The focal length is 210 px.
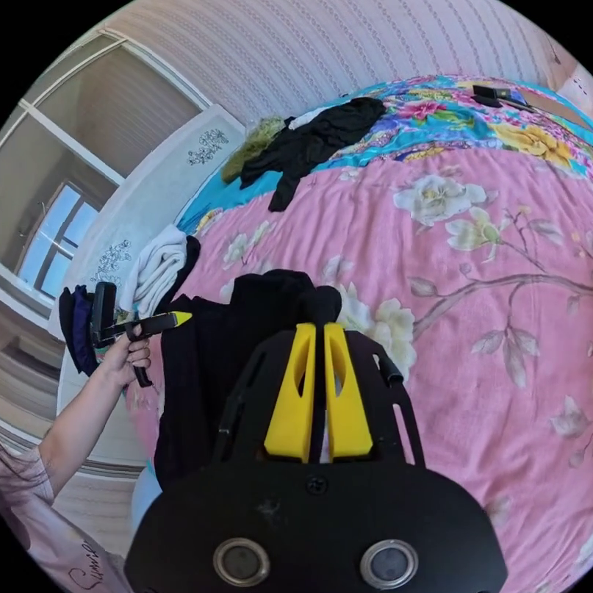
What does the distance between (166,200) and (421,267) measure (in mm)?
1559

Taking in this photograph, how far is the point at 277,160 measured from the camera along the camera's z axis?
705 millimetres

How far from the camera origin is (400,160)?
367 mm

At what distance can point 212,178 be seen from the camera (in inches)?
53.43

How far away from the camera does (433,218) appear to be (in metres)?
0.23

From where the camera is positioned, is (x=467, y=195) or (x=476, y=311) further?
(x=467, y=195)

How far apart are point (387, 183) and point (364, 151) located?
0.22 metres

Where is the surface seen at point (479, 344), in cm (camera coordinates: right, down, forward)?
(17.6, 4.1, 14.7)

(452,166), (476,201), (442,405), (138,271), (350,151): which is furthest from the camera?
(138,271)

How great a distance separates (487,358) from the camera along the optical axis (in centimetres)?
13.6

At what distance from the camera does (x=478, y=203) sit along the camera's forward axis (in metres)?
0.20

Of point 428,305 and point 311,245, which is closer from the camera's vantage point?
point 428,305

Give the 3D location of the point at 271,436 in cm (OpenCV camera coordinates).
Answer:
(-0.9, 4.5, 5.8)

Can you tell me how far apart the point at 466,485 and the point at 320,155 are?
2.423ft

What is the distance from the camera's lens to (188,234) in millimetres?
1028

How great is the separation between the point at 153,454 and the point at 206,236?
0.72 metres

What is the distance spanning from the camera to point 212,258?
594mm

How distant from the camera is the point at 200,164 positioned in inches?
52.05

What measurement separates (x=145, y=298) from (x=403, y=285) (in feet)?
2.61

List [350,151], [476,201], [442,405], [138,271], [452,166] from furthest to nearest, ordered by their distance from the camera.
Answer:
[138,271]
[350,151]
[452,166]
[476,201]
[442,405]

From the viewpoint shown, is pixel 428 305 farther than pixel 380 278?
No

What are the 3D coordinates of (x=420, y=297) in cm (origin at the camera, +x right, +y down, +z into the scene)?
(13.9, -0.2, 20.7)

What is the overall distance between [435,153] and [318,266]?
13.94 inches
